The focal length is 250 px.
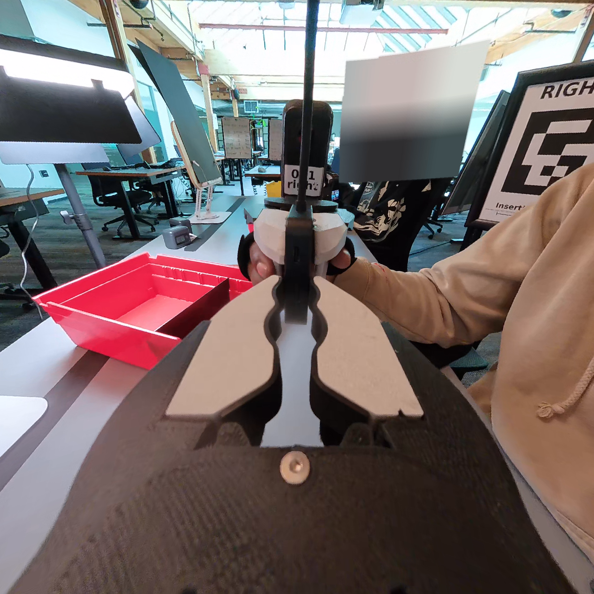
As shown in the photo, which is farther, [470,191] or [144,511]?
[470,191]

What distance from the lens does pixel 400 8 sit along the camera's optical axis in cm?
438.2

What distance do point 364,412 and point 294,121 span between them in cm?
24.0

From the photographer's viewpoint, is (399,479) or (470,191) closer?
(399,479)

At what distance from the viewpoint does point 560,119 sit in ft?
1.588

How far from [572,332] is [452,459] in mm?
315

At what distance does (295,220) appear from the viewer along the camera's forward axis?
119 millimetres

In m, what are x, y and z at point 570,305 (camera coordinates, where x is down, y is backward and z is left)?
(0.008, -0.255, -0.280)

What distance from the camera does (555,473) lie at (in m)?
0.244

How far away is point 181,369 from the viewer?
75mm

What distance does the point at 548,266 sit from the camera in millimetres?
283

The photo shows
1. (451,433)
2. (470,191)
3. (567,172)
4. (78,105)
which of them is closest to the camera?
(451,433)

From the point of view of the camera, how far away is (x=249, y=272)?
217 mm

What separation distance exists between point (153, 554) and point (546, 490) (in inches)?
14.56

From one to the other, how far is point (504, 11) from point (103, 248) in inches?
275.88

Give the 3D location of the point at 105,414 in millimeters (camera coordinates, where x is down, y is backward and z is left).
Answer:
(155, -331, 254)

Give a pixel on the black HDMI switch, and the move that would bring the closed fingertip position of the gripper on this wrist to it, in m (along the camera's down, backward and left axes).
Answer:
[297,273], offset (-0.003, 0.018, -0.001)

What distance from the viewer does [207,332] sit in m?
0.089
